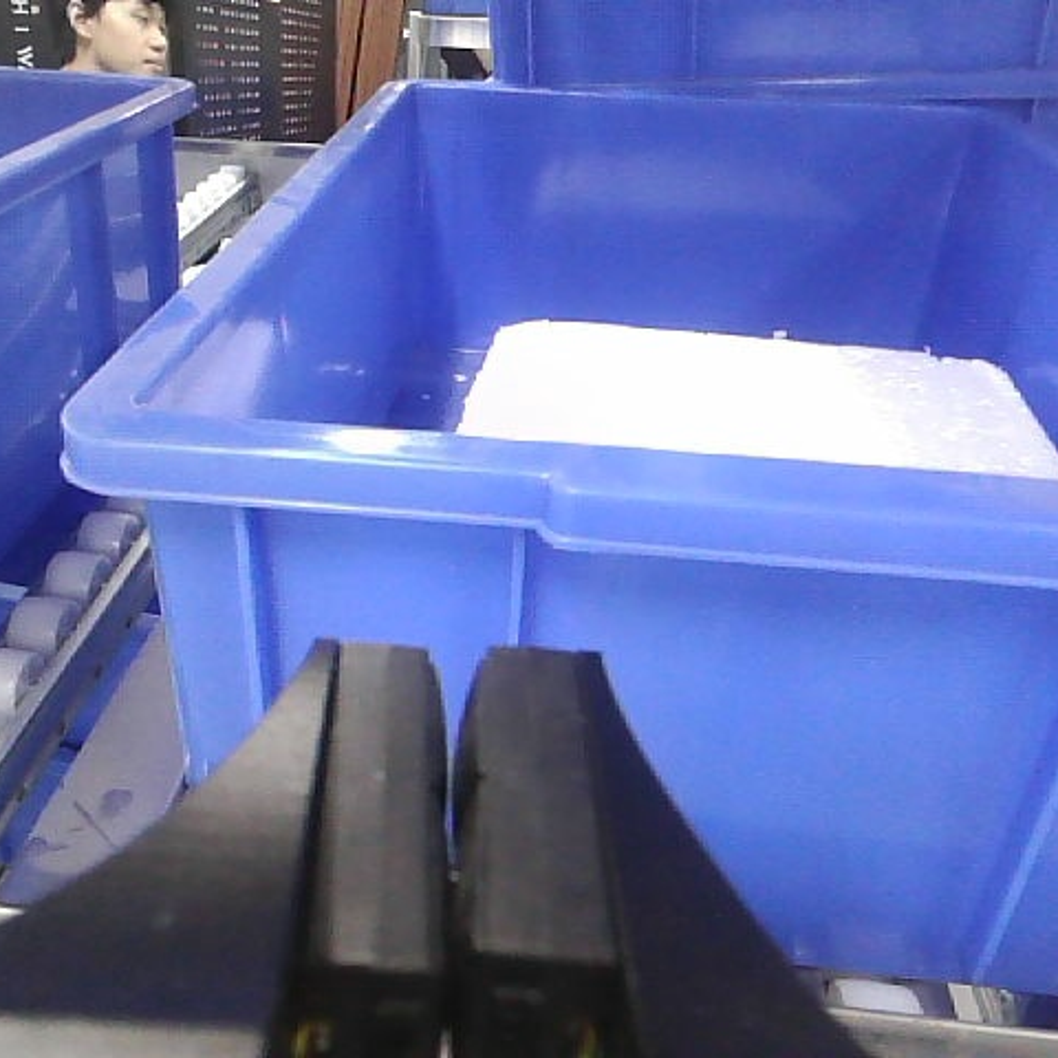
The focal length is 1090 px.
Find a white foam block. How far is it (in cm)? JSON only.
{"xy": [587, 384], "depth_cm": 50.5}
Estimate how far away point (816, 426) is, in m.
0.46
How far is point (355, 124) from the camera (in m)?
0.58
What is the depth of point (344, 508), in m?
0.24
